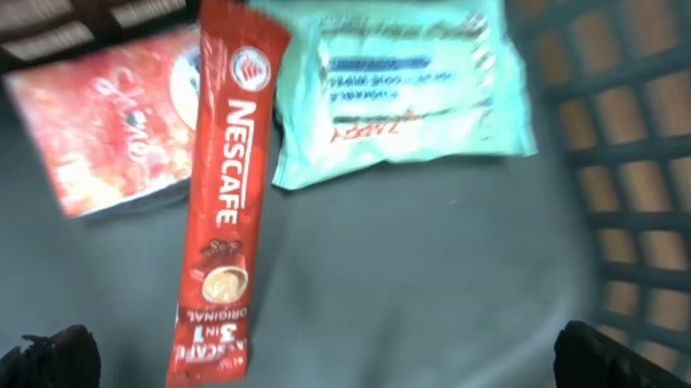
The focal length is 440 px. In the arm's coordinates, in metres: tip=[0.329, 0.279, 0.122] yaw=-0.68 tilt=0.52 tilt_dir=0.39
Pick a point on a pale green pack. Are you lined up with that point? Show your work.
Pale green pack: pixel (404, 90)
Spot straight below the gripper: (273, 268)
Offset right in the image ~ 0.052 m
Offset up in the image ~ 0.078 m
Image right, in the arm's axes = (cos(yaw), sin(yaw)) = (cos(-0.68), sin(-0.68)) = (0.778, -0.629)
Image up, in the arm's axes = (-sin(yaw), cos(yaw)) = (0.629, 0.778)
Move = offset right * image right + offset up * image up = 0.052 * (0.778, -0.629) + 0.078 * (0.629, 0.778) = (0.090, 0.028) m
Target = tip + move = (0.329, 0.279) + (0.090, 0.028) = (0.419, 0.307) m
Length of the move = sqrt(0.090**2 + 0.028**2) = 0.094 m
Lined up (within 0.02 m)? 0.094 >= 0.02, so no
